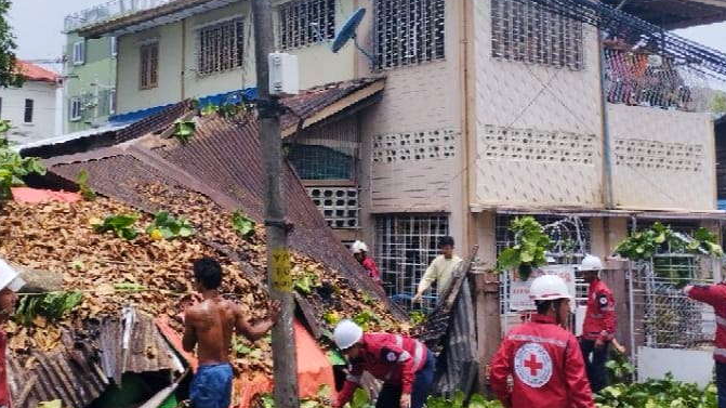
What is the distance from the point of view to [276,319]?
24.2ft

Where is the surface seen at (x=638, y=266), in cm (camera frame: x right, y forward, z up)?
(351, 1328, -80)

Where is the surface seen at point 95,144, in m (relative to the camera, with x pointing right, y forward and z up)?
(-4.38, 16.20, 0.98)

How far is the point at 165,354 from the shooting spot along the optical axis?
872 centimetres

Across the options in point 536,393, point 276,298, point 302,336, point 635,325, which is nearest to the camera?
point 536,393

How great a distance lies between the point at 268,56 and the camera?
7.47 metres

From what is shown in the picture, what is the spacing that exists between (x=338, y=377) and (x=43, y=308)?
314 cm

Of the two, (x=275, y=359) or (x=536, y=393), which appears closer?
(x=536, y=393)

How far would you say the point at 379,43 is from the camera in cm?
1679

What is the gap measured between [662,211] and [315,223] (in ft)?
23.8

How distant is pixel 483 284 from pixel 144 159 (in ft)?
15.8

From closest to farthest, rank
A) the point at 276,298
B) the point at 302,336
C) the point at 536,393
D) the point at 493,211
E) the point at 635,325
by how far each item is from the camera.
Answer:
the point at 536,393
the point at 276,298
the point at 302,336
the point at 635,325
the point at 493,211

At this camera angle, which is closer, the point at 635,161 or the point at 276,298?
the point at 276,298

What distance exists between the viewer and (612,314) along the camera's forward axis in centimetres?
1137

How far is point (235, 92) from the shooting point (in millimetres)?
18058

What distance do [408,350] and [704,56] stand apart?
30.8 feet

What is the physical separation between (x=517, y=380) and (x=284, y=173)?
341 inches

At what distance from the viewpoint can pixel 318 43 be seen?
58.1 feet

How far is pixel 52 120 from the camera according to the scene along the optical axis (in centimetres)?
4896

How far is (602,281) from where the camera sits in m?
12.1

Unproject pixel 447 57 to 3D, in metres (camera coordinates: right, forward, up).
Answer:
(1.29, 15.68, 2.26)

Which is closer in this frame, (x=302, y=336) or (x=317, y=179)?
(x=302, y=336)

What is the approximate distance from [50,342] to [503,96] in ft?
30.7
